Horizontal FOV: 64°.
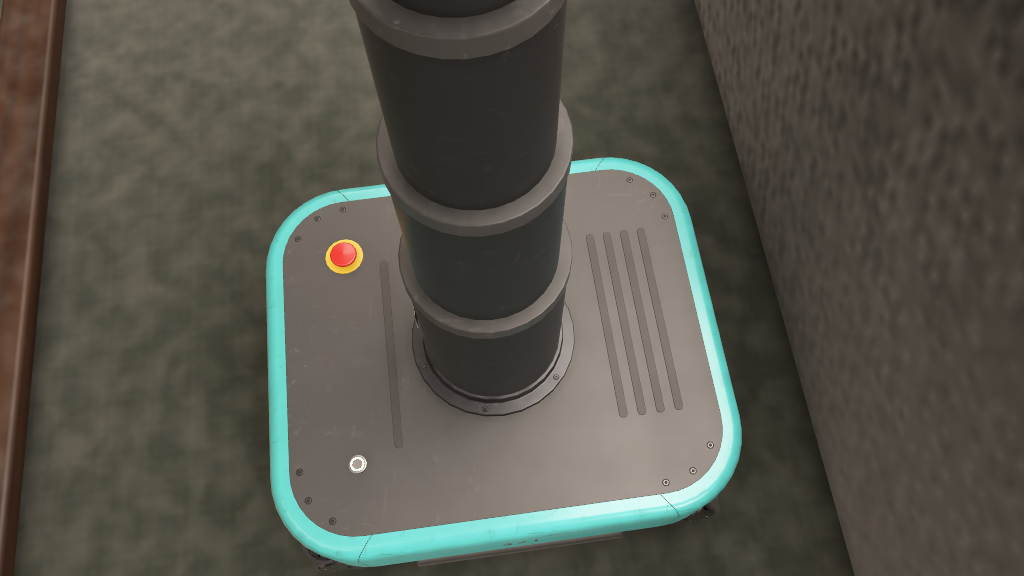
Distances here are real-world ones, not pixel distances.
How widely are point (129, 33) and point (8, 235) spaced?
0.437 m

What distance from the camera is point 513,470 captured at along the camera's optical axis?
0.935m

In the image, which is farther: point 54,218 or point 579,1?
point 579,1

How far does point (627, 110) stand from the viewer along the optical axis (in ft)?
4.599

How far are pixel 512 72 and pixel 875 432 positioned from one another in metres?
0.754

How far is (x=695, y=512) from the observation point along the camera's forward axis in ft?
3.401

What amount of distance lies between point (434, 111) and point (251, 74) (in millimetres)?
1099

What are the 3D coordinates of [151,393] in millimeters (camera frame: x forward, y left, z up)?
(1223, 538, -158)

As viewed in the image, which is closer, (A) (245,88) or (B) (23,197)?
(B) (23,197)

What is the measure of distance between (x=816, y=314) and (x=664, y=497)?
0.365 meters

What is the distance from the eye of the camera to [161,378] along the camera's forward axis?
1.232 metres

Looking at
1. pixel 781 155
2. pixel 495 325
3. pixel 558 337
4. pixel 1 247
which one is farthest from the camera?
pixel 1 247

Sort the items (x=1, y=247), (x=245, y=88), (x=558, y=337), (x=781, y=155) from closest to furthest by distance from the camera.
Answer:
1. (x=558, y=337)
2. (x=781, y=155)
3. (x=1, y=247)
4. (x=245, y=88)

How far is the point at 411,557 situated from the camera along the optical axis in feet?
3.085

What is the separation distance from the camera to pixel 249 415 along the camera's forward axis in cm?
120.8

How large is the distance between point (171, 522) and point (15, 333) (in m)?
0.376

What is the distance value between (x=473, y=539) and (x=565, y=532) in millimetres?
104

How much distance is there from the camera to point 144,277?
4.250ft

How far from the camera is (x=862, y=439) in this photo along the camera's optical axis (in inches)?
40.11

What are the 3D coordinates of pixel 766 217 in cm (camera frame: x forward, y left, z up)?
(125.0, -38.9, 10.8)

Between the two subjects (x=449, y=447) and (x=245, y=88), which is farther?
(x=245, y=88)

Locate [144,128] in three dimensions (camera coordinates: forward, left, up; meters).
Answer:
(1.401, 0.629, 0.273)

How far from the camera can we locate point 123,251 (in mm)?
1313
